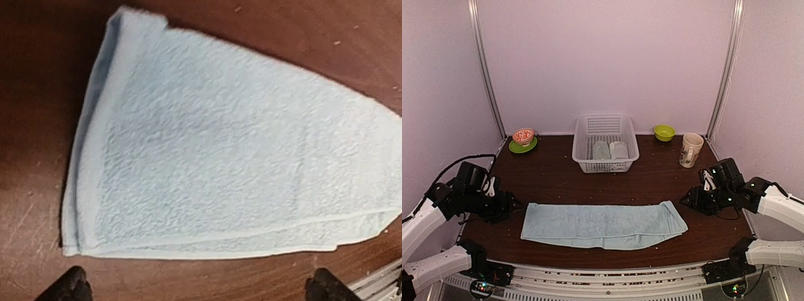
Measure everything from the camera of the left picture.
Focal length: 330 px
- How much left-right adjustment before the fingers are lined up with the towel near 257,154? Tell me briefly.
- 1.8 inches to the right, roughly.
- How far ahead of the fingertips, along the approach axis, is the towel near 257,154? Tell me briefly.
- 6.2 inches more.
